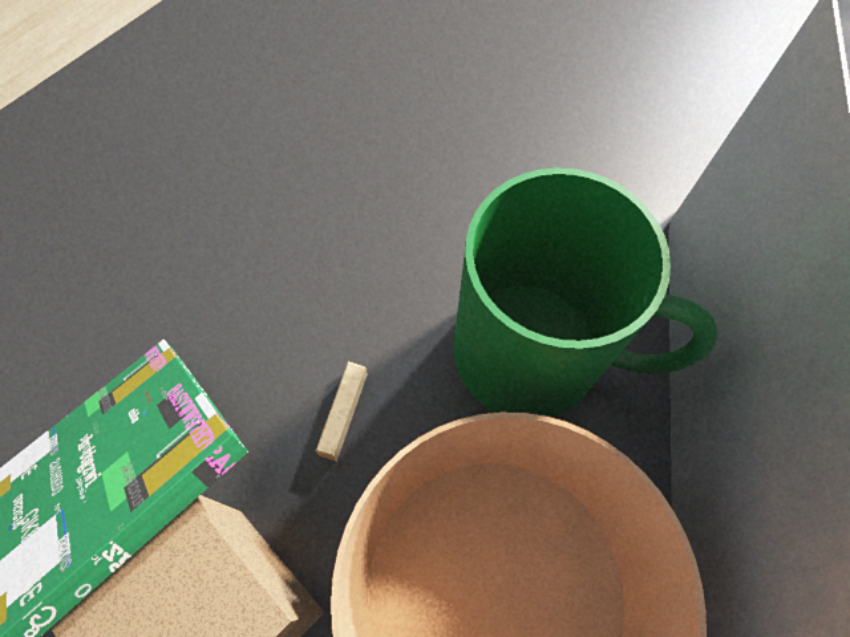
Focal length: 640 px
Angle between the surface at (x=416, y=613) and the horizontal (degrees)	0
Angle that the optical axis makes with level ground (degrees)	67
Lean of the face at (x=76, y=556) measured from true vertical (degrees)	48
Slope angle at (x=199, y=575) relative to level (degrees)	0
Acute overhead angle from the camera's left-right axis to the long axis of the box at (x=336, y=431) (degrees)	73
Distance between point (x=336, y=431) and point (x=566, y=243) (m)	0.152
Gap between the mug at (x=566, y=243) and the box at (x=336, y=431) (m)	0.050
